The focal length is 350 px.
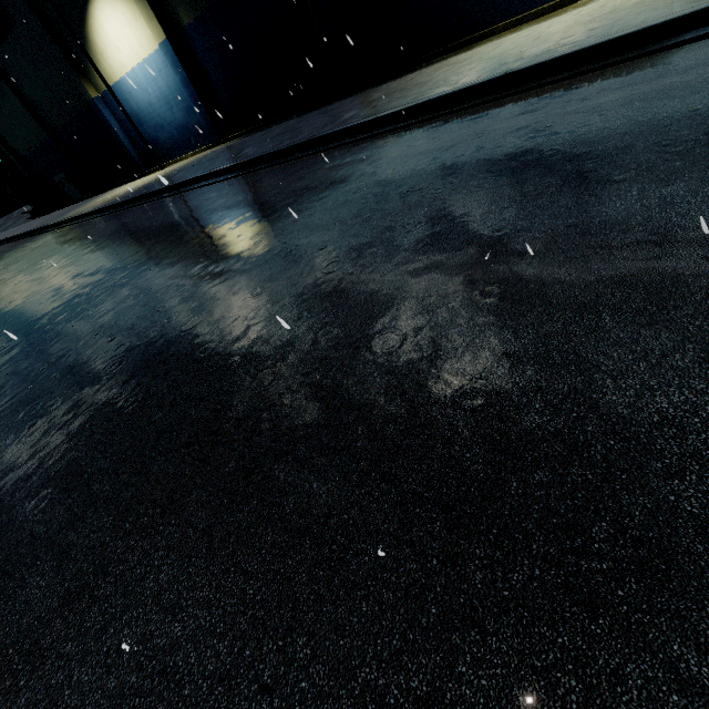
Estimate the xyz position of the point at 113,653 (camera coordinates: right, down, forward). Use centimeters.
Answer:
(-110, 137, 162)

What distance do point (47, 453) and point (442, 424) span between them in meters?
3.40

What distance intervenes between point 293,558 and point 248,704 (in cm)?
49

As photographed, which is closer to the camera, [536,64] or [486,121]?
[486,121]

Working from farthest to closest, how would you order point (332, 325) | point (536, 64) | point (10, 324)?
point (10, 324)
point (536, 64)
point (332, 325)

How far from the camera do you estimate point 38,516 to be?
8.24 ft

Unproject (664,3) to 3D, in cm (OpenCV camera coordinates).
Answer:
(516, -584, 590)

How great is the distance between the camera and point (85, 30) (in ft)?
70.1

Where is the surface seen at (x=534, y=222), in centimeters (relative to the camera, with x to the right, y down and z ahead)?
(151, -111, 298)

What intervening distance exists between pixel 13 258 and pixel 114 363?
19.9m

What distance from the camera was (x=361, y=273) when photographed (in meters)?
3.42

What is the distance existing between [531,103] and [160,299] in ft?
20.6

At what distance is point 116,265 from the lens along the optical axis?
25.2 ft

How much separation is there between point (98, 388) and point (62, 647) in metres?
2.53

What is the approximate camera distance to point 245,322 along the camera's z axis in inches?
139

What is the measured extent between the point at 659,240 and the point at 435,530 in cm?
233

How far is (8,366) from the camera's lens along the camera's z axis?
5.27 metres

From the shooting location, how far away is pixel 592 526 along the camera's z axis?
132cm

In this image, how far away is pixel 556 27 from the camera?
8039 millimetres

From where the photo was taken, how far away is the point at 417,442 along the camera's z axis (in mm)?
1852

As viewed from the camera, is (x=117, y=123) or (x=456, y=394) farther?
(x=117, y=123)

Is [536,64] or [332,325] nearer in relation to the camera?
[332,325]

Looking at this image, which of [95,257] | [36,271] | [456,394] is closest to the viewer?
[456,394]
